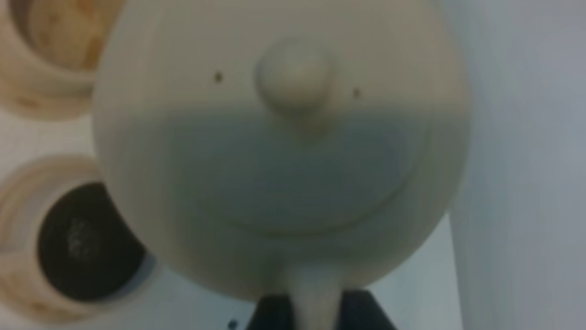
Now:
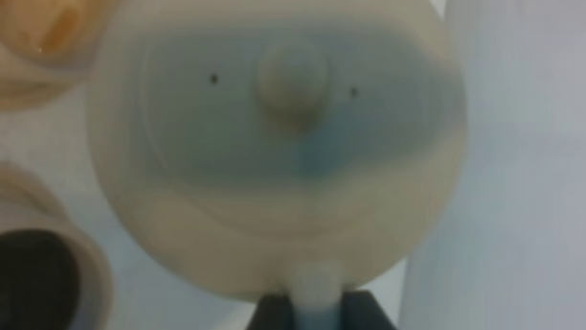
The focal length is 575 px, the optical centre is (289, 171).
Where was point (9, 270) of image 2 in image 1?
[96, 220]
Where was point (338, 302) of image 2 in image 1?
on the gripper
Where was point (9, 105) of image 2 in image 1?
[72, 112]
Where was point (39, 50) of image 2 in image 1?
[82, 70]
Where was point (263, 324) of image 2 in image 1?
on the gripper
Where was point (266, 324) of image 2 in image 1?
on the gripper
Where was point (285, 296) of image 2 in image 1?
on the gripper
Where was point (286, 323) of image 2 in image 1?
on the gripper
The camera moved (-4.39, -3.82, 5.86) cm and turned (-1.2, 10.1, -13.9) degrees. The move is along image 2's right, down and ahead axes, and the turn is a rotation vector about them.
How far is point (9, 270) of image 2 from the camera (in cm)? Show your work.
In image 1: (96, 220)
Lens distortion: small
With the camera's turn undone = (96, 220) rotated by (1.2, -10.1, 13.9) degrees = (-29, 147)
Disparity in y = 147 - 270 = -123 px
Pixels from centre = 147 - 171 = -24 px
Depth = (focal length * move down - pixels from centre * move ahead) / disparity = (575 * (-3.82) - (-24) * 5.86) / (-123) = (-2196.5 - (-140.64)) / (-123) = -2055.86 / (-123) = 16.7 cm
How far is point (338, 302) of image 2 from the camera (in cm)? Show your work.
In image 1: it moves with the camera, so can't triangulate
Estimated depth ~ 10.8 cm
